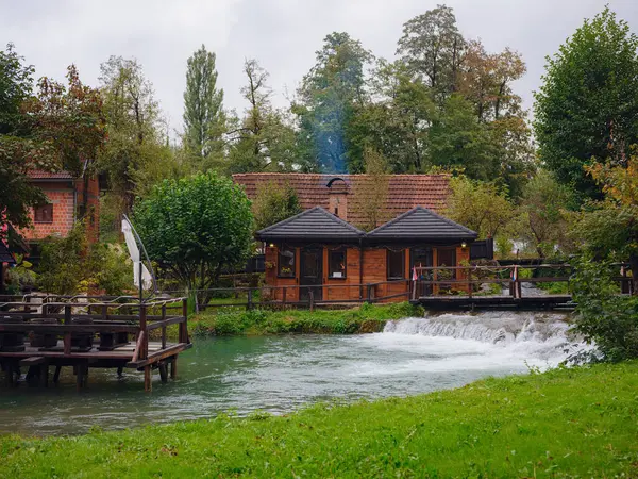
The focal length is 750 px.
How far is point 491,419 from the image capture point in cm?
882

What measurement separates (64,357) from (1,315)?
6.35 feet

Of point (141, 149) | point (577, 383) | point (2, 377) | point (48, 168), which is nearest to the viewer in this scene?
point (577, 383)

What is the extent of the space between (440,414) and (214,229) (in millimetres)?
20040

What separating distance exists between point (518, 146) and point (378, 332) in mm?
29109

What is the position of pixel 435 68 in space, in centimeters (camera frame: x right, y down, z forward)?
(832, -1219, 5356)

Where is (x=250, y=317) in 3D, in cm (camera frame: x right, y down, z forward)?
(-248, 283, 2714)

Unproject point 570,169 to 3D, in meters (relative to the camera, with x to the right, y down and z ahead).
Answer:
(10.56, -2.92, 31.48)

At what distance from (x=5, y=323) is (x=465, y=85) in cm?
4063

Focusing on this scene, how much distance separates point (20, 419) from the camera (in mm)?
12711

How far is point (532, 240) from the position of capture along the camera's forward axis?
40.5m

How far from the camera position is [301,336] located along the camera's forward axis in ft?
82.9

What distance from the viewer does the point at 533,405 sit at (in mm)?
9586

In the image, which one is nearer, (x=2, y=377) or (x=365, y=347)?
(x=2, y=377)

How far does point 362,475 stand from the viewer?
7.17 metres

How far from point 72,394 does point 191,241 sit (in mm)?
12910

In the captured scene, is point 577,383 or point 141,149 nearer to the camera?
point 577,383

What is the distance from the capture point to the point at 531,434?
8.03 meters

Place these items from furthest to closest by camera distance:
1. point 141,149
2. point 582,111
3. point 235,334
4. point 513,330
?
point 141,149 > point 582,111 > point 235,334 > point 513,330

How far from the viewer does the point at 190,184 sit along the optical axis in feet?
96.7

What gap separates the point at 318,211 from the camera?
32344 mm

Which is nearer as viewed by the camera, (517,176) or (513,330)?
(513,330)

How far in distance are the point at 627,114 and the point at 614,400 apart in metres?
23.8
